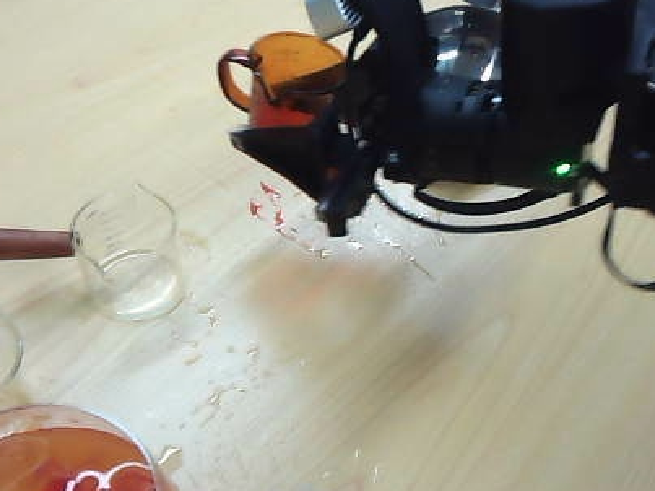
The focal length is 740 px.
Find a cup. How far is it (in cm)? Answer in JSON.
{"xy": [296, 69], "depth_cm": 40.6}
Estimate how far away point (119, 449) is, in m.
0.202
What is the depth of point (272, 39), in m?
0.421
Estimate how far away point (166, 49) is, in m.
0.648
